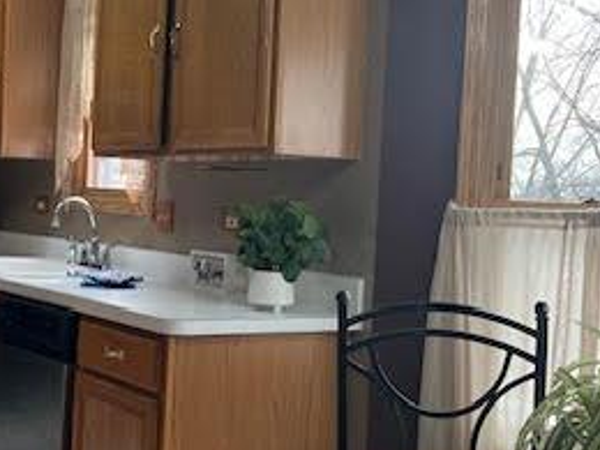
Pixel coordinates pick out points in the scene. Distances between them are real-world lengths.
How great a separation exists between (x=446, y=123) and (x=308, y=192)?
18.4 inches

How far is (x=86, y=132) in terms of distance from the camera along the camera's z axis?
14.7ft

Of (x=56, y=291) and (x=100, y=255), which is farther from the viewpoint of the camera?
(x=100, y=255)

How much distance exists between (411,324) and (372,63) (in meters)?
0.74

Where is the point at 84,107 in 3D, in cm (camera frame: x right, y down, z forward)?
(-94, -51, 452)

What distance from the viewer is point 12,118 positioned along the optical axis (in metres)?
4.57

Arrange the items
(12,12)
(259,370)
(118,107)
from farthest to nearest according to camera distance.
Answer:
(12,12) → (118,107) → (259,370)

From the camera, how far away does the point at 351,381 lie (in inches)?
116

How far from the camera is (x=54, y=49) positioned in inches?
183

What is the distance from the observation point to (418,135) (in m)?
2.95

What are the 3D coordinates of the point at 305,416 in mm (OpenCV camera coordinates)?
(13, 516, 2855)

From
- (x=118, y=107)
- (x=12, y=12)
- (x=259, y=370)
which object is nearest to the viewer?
(x=259, y=370)

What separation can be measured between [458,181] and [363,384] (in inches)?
24.5

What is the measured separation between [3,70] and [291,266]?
7.35ft

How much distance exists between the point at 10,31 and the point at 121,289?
1.72 meters

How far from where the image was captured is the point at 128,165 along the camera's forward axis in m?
4.17

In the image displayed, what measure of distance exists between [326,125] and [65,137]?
205 centimetres

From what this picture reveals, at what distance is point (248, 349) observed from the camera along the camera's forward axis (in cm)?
275

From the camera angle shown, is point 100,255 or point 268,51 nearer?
point 268,51

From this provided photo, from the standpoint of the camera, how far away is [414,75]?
2.95 m

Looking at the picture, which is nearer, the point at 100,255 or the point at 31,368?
the point at 31,368

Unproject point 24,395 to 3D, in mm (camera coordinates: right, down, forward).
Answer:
(-865, 535, 3244)

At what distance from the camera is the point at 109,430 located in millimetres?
2834
